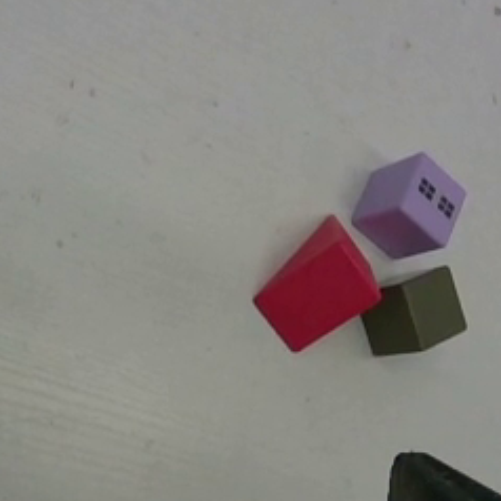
If the purple cube seen at 407,211 is handed over to where the red block seen at 323,285 sits, which way does it travel in the image, right or left?
a) right
b) left

b

If the red block seen at 323,285 were pushed straight away from the purple cube seen at 407,211, which way would it move from the camera's view, right or left?
a) right
b) left

b

